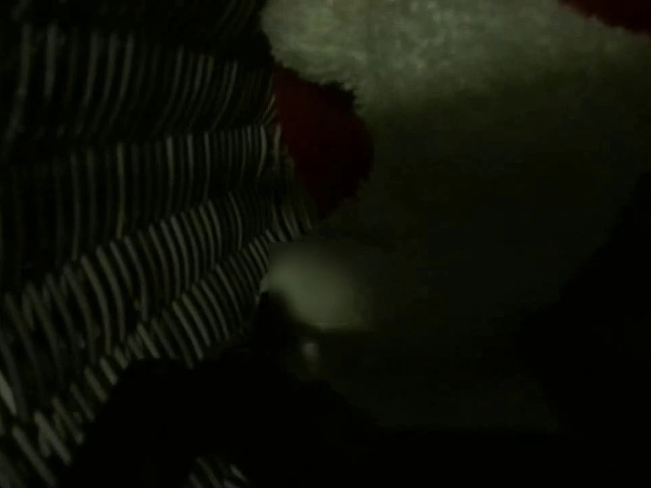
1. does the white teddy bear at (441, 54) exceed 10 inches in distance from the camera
No
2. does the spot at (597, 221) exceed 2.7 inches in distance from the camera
Yes
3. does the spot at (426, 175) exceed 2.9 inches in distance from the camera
Yes
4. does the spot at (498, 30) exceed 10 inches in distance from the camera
No
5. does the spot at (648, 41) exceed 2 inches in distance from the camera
Yes
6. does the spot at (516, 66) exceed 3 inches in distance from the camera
Yes
